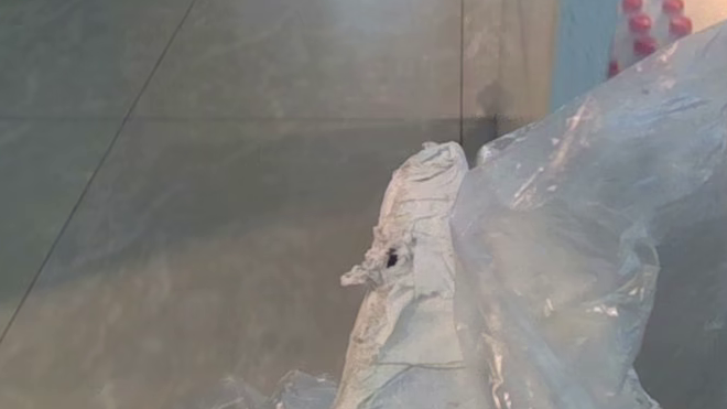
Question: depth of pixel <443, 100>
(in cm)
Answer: 130.5 cm.

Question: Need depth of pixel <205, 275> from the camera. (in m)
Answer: 1.034 m.

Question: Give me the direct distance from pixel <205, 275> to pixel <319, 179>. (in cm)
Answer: 24.9 cm.

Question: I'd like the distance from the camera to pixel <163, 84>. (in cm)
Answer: 140.6 cm.

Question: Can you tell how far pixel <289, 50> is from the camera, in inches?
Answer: 57.7 in.

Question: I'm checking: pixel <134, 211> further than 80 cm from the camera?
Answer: Yes.

